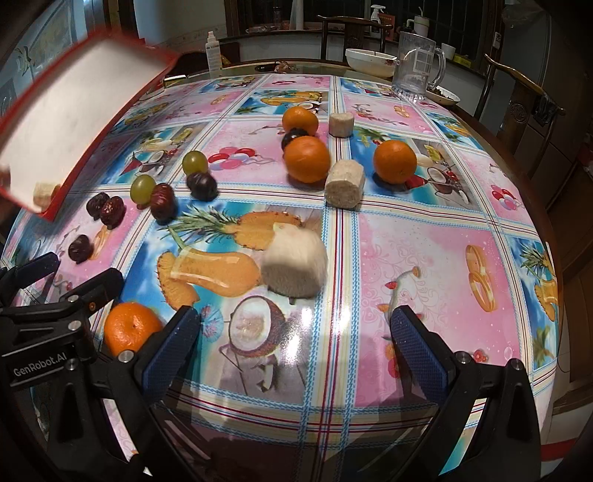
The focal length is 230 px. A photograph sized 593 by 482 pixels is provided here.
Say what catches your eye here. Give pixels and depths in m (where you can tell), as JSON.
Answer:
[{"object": "mandarin", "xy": [131, 326], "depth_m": 0.082}, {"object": "desk", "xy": [426, 259], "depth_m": 0.131}, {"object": "bowl", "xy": [370, 59], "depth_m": 0.460}, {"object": "banana chunk", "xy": [294, 261], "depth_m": 0.104}, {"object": "clear mug", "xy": [416, 66]}]

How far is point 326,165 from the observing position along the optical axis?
6.33 inches

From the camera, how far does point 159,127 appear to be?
0.26m

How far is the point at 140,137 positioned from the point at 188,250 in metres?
0.25

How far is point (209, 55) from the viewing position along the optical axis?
50.5cm

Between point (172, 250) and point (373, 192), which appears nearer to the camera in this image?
point (172, 250)

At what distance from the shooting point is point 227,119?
0.835 feet

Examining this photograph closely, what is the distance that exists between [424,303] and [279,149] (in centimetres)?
17.8

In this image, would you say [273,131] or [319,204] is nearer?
[319,204]

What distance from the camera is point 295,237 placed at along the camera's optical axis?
4.31 inches

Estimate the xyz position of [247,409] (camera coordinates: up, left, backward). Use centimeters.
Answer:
(-7.7, 2.2, -8.4)

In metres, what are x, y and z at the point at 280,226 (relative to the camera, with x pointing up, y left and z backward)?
(0.011, 0.009, -0.148)

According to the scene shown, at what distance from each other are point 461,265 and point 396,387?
95 mm

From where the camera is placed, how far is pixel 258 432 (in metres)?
0.08

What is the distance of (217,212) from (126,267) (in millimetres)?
79

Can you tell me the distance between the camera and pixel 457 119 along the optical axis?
1.014ft

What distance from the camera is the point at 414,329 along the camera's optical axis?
8.2cm

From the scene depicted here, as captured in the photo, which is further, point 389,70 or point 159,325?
point 389,70
